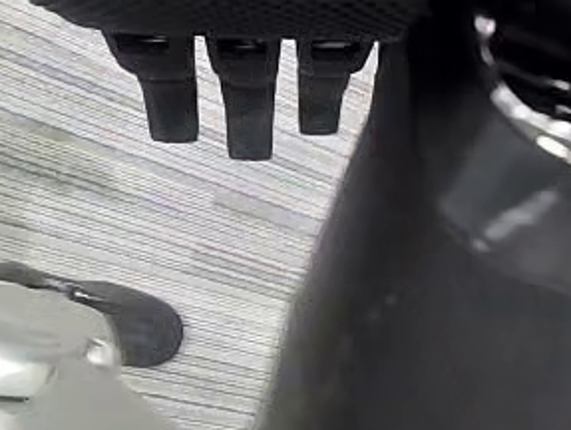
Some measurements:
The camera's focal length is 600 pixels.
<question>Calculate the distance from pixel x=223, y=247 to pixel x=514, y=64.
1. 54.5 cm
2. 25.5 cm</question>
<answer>1</answer>
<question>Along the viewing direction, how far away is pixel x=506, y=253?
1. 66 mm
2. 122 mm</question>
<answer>1</answer>
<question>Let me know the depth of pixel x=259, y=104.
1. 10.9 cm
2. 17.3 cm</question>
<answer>2</answer>
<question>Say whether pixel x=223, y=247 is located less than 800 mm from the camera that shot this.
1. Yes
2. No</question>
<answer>1</answer>
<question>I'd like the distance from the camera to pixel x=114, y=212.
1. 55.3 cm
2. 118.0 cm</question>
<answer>1</answer>
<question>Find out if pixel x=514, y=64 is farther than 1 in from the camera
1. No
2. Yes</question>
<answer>2</answer>
